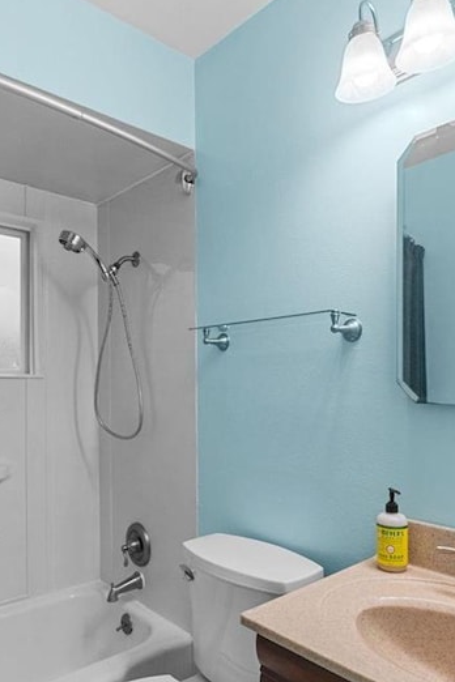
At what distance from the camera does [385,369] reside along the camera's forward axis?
1299mm

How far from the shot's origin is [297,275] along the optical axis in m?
1.53

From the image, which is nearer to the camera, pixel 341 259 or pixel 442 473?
pixel 442 473

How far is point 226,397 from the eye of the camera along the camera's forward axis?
1.74 meters

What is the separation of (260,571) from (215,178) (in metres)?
1.28

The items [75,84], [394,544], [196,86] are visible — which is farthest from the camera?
[196,86]

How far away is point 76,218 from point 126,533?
145cm

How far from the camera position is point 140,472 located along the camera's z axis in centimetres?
216

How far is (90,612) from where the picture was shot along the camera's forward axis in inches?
85.2

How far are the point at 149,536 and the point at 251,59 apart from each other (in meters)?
1.76

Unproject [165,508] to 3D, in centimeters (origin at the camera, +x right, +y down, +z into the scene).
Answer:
(-25, 67, 200)

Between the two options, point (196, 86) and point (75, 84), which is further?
point (196, 86)

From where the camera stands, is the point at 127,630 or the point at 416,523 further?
the point at 127,630

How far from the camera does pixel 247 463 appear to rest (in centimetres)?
164

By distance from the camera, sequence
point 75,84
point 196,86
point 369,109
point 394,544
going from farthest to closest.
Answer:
point 196,86 > point 75,84 > point 369,109 > point 394,544

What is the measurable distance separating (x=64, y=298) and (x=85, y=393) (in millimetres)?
449

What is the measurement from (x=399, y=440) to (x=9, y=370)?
5.58 feet

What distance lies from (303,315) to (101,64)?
40.2 inches

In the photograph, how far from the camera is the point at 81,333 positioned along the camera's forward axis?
7.98 feet

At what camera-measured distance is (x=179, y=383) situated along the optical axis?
6.42 ft

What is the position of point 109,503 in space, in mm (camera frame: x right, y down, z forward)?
(-548, 764, 2341)

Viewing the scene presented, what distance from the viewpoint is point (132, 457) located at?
2209mm

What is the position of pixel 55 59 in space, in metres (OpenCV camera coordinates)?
(-0.51, -0.82, 1.62)
